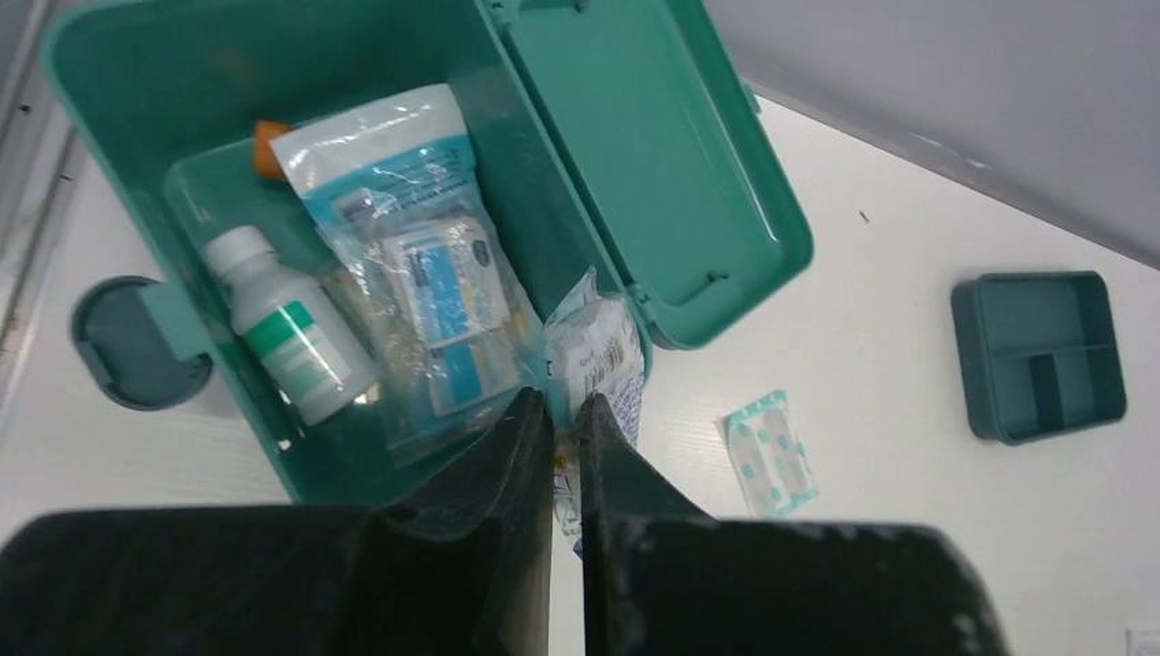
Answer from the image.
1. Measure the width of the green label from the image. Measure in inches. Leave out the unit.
1.7
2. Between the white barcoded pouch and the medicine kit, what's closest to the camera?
white barcoded pouch
